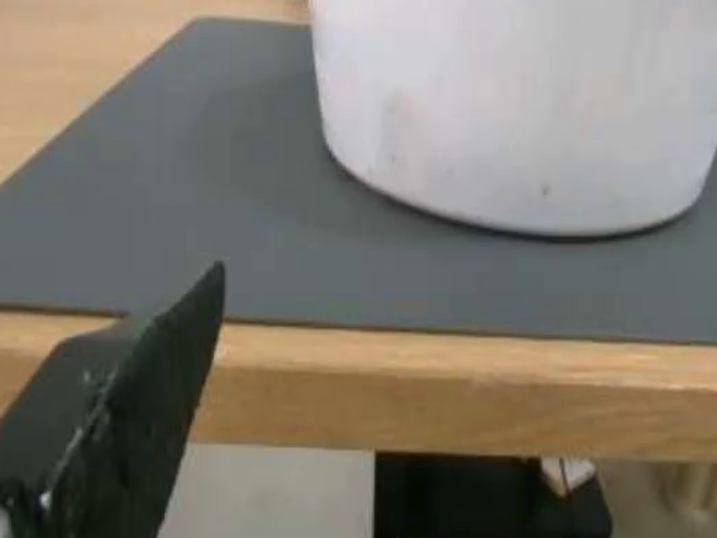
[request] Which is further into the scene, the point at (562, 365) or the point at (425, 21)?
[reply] point at (425, 21)
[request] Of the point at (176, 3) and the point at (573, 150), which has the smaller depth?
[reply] point at (573, 150)
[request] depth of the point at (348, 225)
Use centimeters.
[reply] 28.8
